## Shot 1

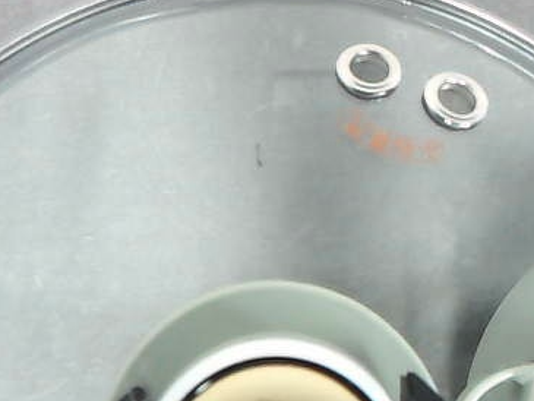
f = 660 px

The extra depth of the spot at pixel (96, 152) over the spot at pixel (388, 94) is 9 inches.
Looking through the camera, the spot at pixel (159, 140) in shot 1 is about 17 inches away.
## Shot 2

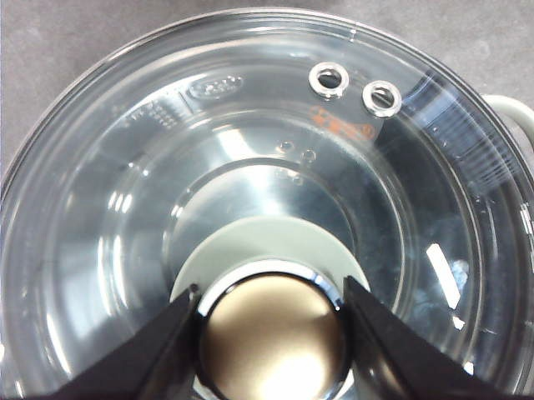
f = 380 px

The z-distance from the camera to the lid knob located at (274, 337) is 4 inches.
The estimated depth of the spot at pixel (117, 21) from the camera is 12 inches.
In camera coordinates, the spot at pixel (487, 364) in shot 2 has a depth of 7 inches.
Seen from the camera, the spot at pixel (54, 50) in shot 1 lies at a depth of 7 inches.
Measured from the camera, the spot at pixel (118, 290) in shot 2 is 9 inches away.
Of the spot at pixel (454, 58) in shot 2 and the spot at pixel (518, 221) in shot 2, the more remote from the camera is the spot at pixel (454, 58) in shot 2.
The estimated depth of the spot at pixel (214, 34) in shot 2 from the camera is 7 inches.
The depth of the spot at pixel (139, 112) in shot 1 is 17 inches.
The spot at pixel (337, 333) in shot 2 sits 4 inches from the camera.
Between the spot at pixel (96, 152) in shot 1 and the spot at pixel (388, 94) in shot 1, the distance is 11 inches.
